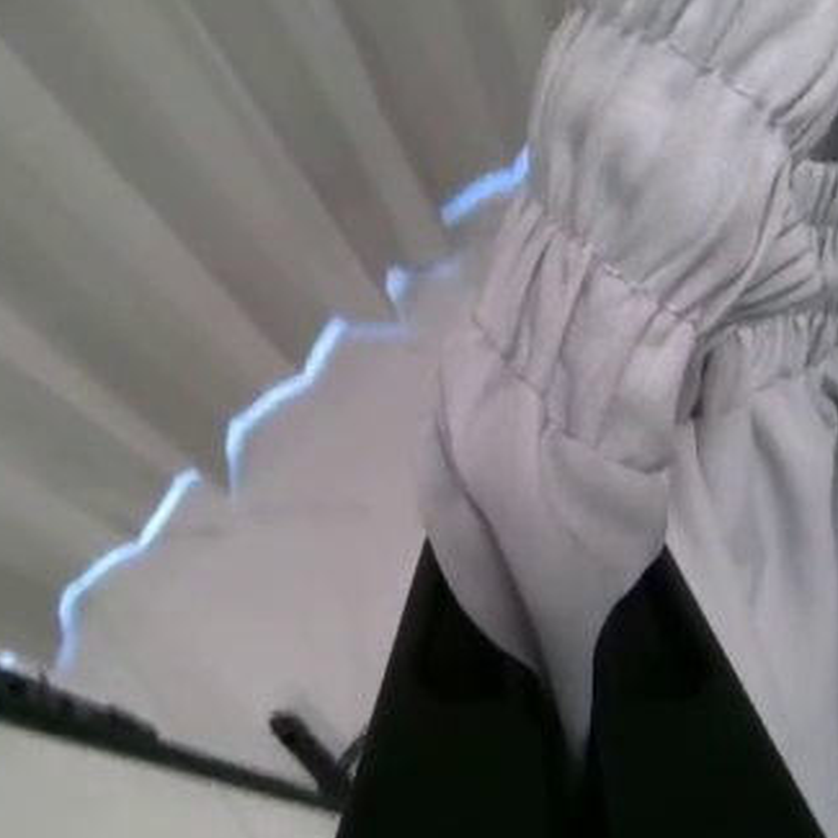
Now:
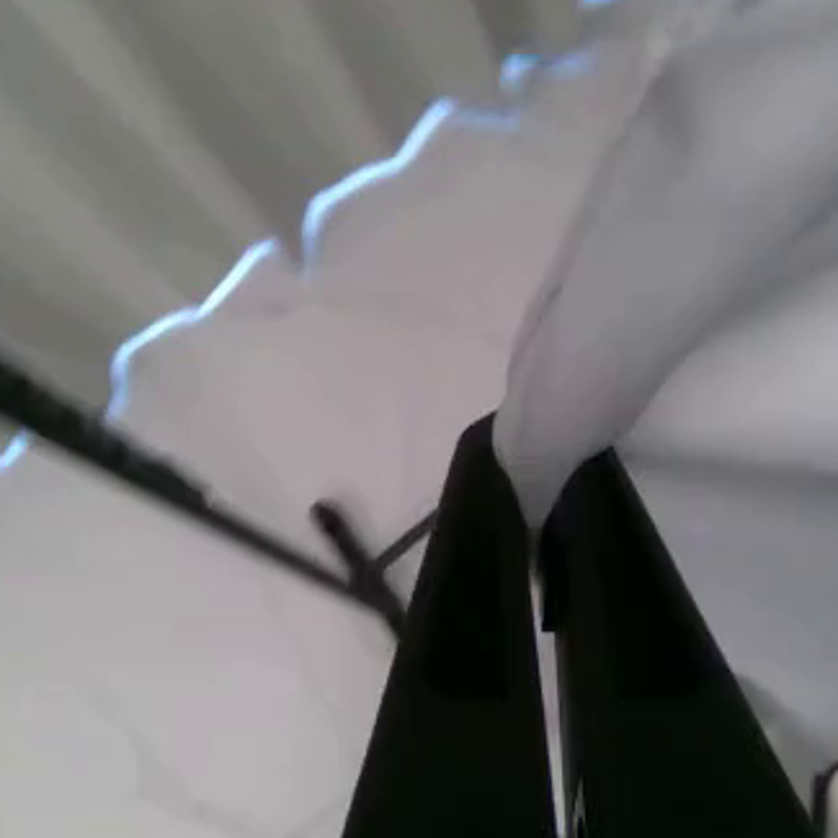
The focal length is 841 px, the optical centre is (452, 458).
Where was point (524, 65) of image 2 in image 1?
[402, 278]
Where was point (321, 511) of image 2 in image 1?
[278, 723]
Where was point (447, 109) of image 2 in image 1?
[341, 325]
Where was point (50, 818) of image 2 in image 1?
out of view
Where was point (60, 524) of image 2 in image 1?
[20, 785]
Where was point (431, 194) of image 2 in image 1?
[340, 402]
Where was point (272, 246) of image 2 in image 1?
[196, 473]
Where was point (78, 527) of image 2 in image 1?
[38, 784]
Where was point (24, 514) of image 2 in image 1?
out of view
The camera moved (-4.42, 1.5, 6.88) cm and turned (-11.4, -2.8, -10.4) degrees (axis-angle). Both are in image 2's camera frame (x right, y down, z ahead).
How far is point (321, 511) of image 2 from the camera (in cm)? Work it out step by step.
Same point in image 1: (278, 723)
Lens distortion: small
Corrected for the turn = (278, 723) rotated by (11.4, 2.8, 10.4) degrees = (298, 517)
Parallax in x = 298 - 321 = -23 px
Pixels from centre = 298 - 452 = -154 px
Depth = (focal length × move right - pixels from centre × move ahead) / parallax = (841 × (-4.42) - (-154) × 6.88) / (-23) = (-3717.22 - (-1059.52)) / (-23) = -2657.7 / (-23) = 115.6 cm
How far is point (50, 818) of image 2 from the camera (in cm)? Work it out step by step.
Same point in image 1: out of view, so can't triangulate
Depth ≈ 114.6 cm
